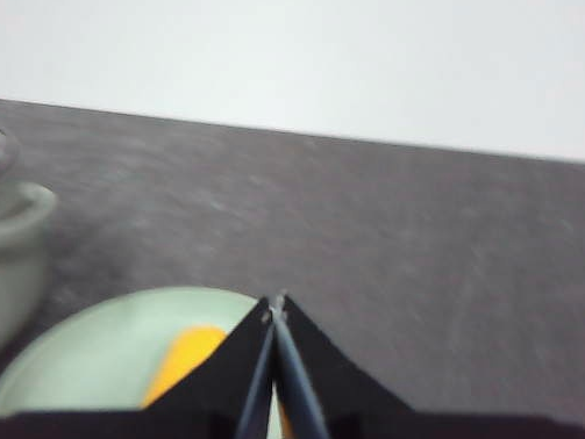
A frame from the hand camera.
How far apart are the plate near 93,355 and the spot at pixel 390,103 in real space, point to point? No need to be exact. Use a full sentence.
distance from the plate near 93,355 to the spot at pixel 390,103 is roughly 56 cm
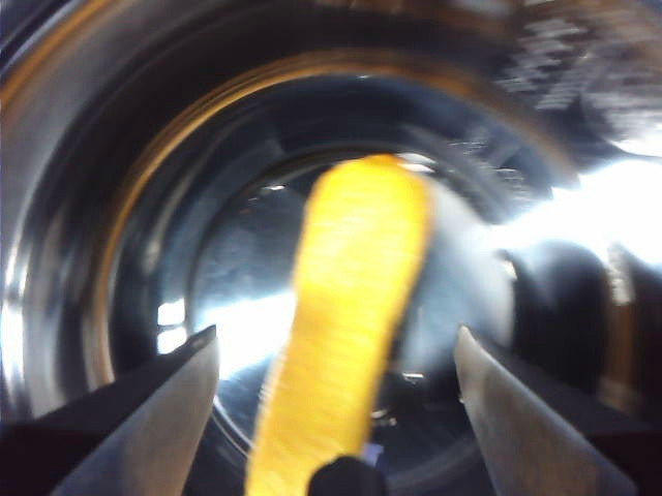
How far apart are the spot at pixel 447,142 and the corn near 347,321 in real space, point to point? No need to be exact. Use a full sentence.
distance from the spot at pixel 447,142 to the corn near 347,321 is roughly 9 cm
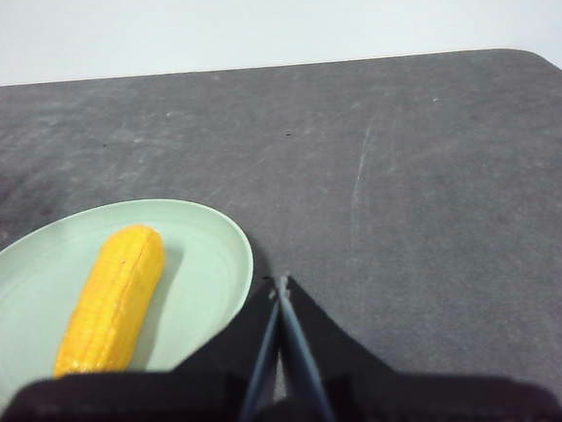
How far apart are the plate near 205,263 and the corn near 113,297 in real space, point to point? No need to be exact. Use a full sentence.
distance from the plate near 205,263 to the corn near 113,297 is roughly 8 cm
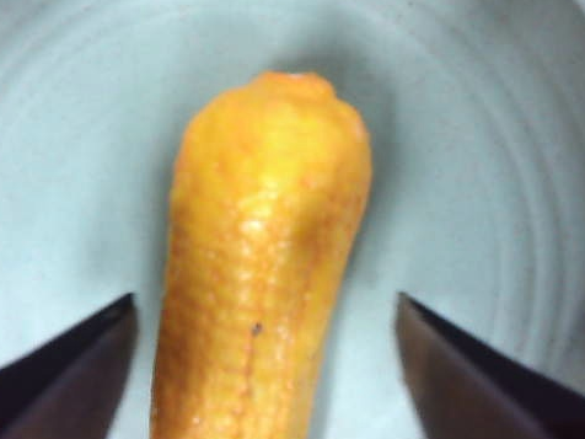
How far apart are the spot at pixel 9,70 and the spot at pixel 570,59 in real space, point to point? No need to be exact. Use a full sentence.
distance from the spot at pixel 9,70 to the spot at pixel 570,59 is roughly 13 cm
